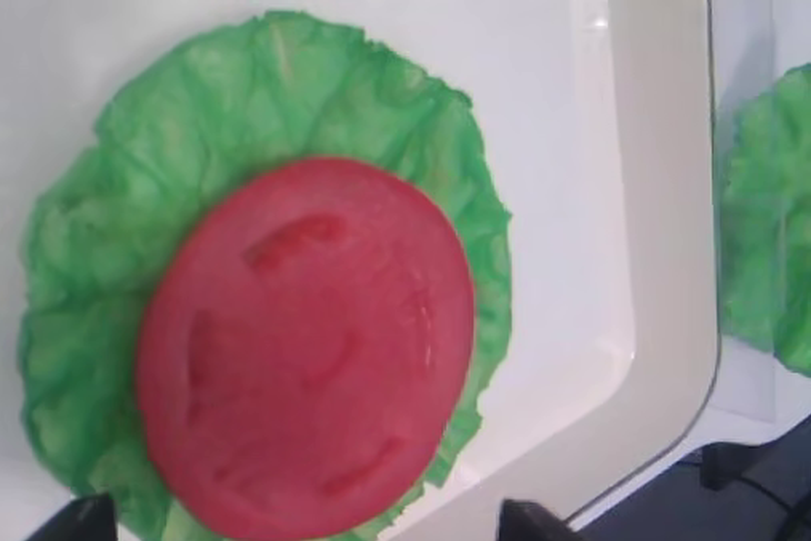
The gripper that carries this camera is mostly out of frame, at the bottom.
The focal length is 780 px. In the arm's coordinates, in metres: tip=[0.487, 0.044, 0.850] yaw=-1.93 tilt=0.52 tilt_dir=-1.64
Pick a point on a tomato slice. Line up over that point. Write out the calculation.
Tomato slice: pixel (306, 340)
Going straight down, the gripper lands at: (210, 450)
Gap right in the picture ≈ 0.021 m
Gap up in the picture ≈ 0.021 m
Picture right, in the arm's axes = (cos(yaw), sin(yaw)) = (cos(-1.93), sin(-1.93)) = (-0.352, -0.936)
Picture up, in the arm's axes = (-sin(yaw), cos(yaw)) = (0.936, -0.352)
Move = gap right · picture right + gap up · picture up = 0.021 · (-0.352, -0.936) + 0.021 · (0.936, -0.352) = (0.012, -0.027) m
New position = tip + move = (0.487, 0.044) + (0.012, -0.027) = (0.499, 0.017) m
Length of the move = √(0.012² + (-0.027)²) = 0.030 m
Already lined up (within 0.02 m)? 0.030 ≥ 0.02, so no
